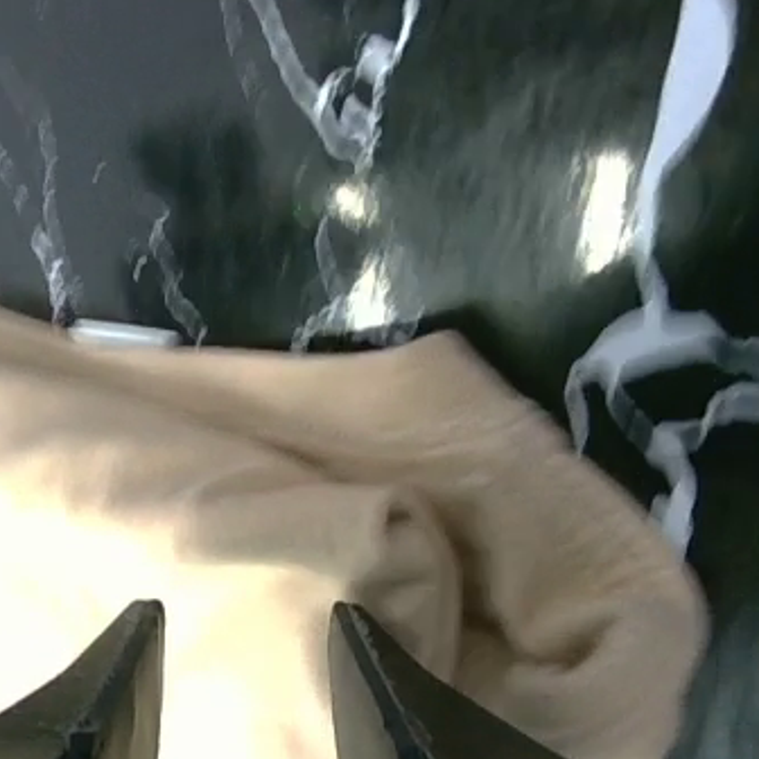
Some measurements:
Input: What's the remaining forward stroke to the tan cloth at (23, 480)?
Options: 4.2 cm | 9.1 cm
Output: 4.2 cm
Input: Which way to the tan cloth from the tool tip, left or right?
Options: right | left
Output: left
